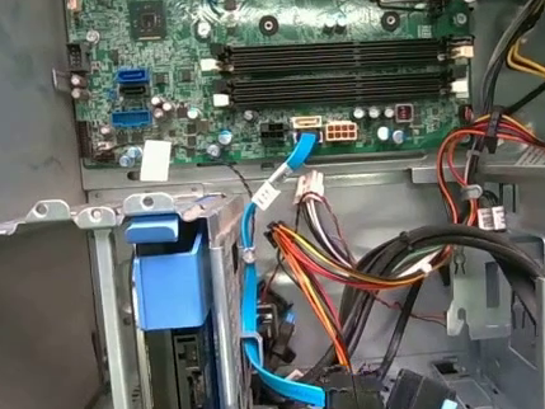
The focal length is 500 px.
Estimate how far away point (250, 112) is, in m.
0.30
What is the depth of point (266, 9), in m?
0.31
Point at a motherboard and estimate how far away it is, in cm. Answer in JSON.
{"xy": [231, 31], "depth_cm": 30.9}
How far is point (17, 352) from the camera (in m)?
0.23
